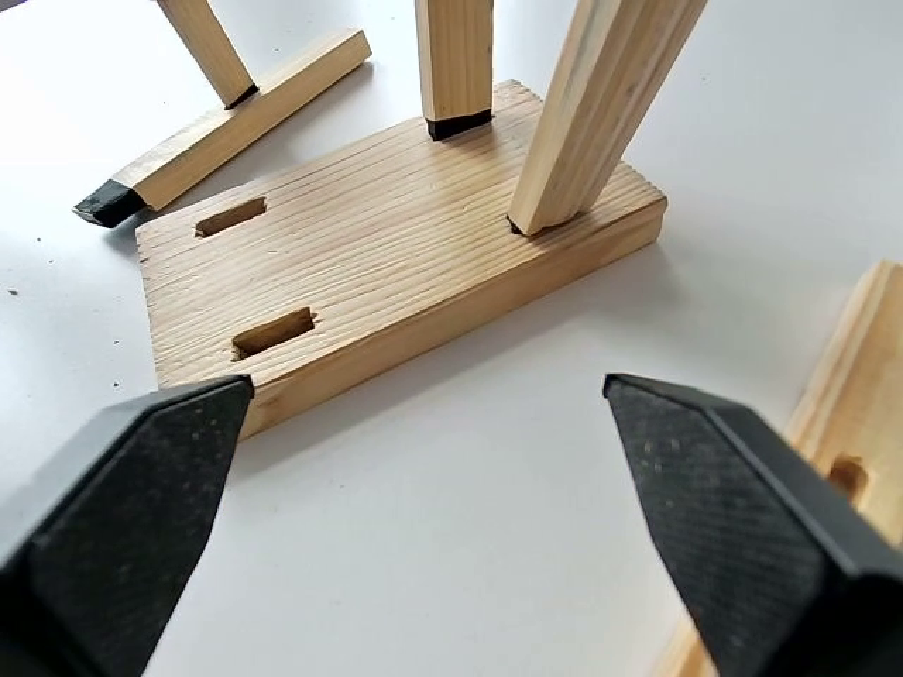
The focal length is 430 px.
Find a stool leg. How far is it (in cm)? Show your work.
Pixel: (199, 38)
Endpoints: (192, 56), (225, 34)
Apparent size = sqrt((225 - 192)^2 + (56 - 34)^2) = 40 px
True size: about 2.3 cm
Distance = focal length * true size / apparent size = 430 * 2.3 / 40 = 24.7 cm
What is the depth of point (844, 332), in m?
0.17
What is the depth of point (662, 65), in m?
0.14
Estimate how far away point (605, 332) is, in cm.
18.6
